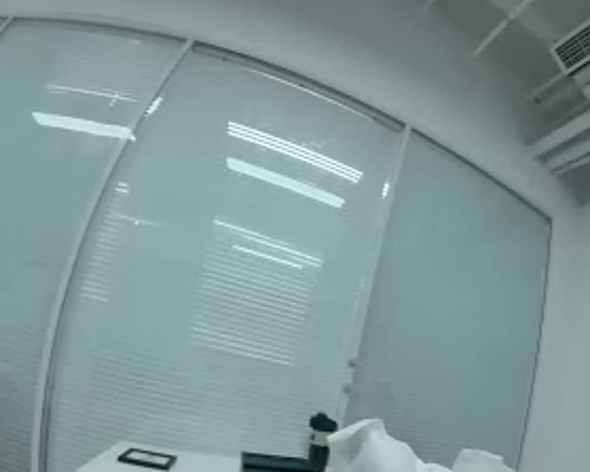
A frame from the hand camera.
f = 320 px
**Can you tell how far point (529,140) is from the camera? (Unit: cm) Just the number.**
176.7

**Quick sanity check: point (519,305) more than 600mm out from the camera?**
yes

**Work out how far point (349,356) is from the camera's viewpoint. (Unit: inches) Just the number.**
44.7

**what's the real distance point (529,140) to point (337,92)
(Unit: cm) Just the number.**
126.0

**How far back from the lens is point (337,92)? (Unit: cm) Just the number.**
155.2

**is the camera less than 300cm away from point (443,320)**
yes

